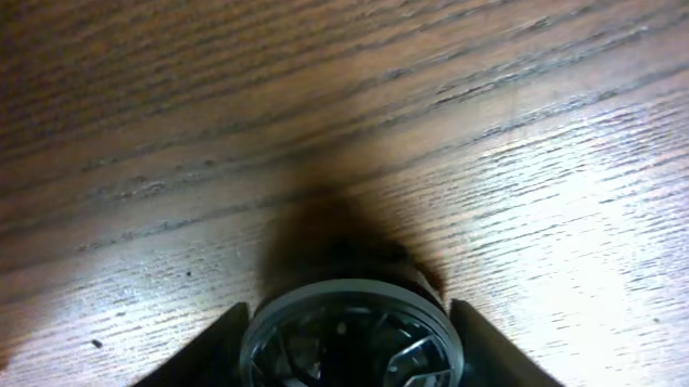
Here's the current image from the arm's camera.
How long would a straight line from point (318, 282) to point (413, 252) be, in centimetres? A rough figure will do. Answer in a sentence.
A straight line from point (318, 282) to point (413, 252) would be 3 centimetres long.
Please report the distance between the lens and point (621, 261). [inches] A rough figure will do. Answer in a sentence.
The distance between the lens and point (621, 261) is 4 inches.
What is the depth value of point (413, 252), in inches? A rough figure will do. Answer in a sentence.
Point (413, 252) sits 4 inches from the camera.
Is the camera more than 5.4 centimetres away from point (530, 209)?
Yep.
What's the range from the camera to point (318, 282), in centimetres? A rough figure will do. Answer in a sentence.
Seen from the camera, point (318, 282) lies at a depth of 7 centimetres.
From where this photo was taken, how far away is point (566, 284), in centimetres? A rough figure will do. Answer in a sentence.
The distance between the lens and point (566, 284) is 10 centimetres.
